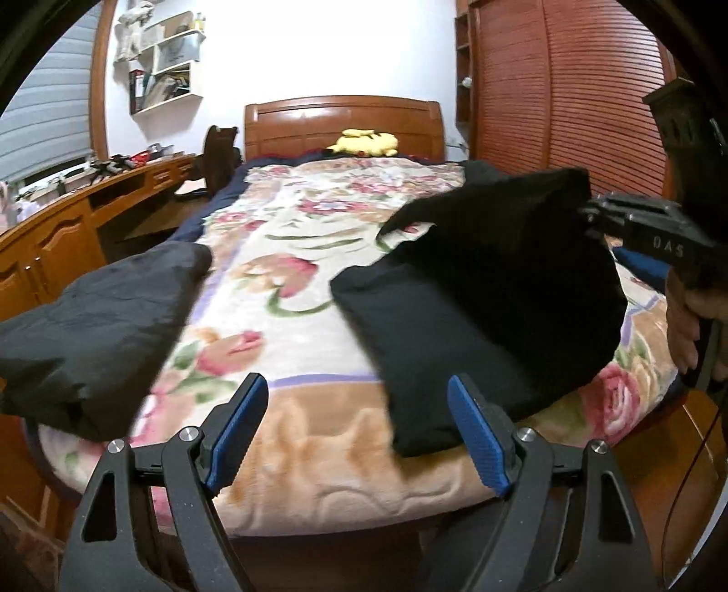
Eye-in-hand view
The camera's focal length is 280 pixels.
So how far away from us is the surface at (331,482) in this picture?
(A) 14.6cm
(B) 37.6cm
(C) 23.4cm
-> (A)
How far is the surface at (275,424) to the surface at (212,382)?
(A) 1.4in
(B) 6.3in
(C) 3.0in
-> (C)
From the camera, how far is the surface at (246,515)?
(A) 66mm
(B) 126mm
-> (B)
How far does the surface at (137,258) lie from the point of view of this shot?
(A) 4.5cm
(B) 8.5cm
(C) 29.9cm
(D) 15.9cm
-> (C)
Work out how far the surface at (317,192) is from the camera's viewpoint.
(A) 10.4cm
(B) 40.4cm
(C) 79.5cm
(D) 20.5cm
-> (C)
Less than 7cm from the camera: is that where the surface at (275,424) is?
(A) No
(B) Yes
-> (A)
